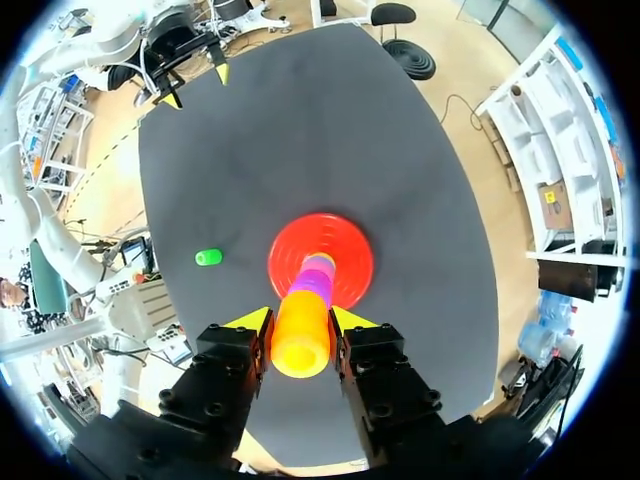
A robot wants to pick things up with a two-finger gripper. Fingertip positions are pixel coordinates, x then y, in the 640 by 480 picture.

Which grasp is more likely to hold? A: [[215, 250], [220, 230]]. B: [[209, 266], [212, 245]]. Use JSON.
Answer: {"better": "B", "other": "finger_hits_object"}

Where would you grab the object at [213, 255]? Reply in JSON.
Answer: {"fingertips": [[209, 244], [212, 268]]}

